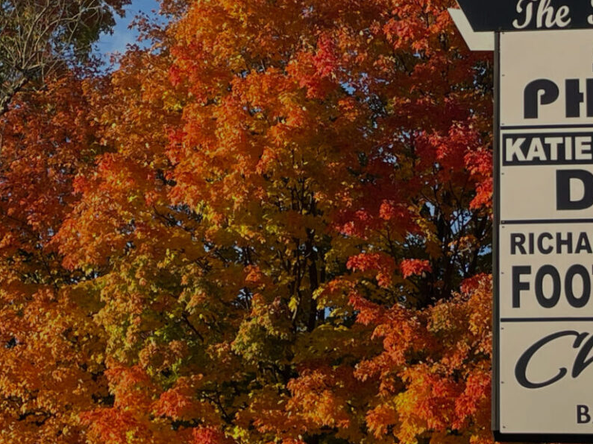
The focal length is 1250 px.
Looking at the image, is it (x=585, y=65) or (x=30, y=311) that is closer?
(x=585, y=65)

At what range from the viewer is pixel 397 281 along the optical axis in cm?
2025

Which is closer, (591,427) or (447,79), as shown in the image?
(591,427)

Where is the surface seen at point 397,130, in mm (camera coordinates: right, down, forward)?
(1723, -1549, 21109)

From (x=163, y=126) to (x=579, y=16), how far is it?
1422cm

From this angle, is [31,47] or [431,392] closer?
[431,392]

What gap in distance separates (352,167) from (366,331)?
9.37ft

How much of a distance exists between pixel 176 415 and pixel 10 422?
3.18 metres

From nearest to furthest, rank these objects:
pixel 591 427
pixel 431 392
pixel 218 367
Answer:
pixel 591 427 → pixel 431 392 → pixel 218 367

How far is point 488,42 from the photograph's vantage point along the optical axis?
8.48 metres

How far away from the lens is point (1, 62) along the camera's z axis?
25.0 meters

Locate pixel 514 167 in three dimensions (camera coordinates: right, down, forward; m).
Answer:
(1.42, -0.36, 8.05)

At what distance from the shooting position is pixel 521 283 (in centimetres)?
773

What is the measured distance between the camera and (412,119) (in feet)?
68.6

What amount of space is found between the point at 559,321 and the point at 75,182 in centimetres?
1471

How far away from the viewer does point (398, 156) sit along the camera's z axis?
21.5m

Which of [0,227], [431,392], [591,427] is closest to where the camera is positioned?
[591,427]

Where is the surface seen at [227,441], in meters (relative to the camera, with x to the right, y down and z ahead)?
(-0.91, 2.91, 16.55)

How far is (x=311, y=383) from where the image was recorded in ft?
58.0

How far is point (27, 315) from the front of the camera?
1999 cm

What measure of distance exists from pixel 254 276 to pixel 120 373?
2.71 m

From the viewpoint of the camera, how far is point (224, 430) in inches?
724

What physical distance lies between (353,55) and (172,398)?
648cm
